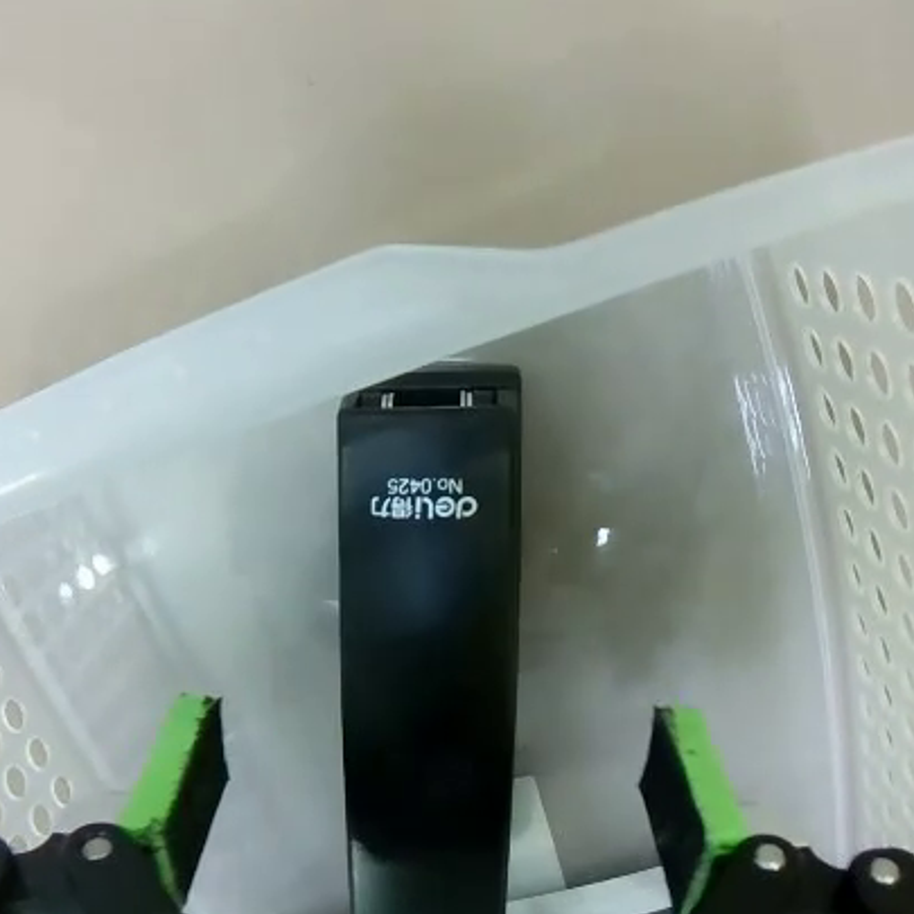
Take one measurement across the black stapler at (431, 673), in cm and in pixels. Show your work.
Physical size ~ 2.7 cm
Edge pixels: (341, 673), (517, 673)
Size in pixels = 517 - 341 = 176 px
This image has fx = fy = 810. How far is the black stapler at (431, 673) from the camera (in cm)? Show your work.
Distance from the camera = focal length * physical size / size in pixels = 810 * 2.7 / 176 = 12.4 cm
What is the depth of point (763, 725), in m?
0.175
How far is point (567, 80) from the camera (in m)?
0.139
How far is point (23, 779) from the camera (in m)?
0.175
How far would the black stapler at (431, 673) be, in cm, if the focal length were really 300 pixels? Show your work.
Distance from the camera = focal length * physical size / size in pixels = 300 * 2.7 / 176 = 4.6 cm
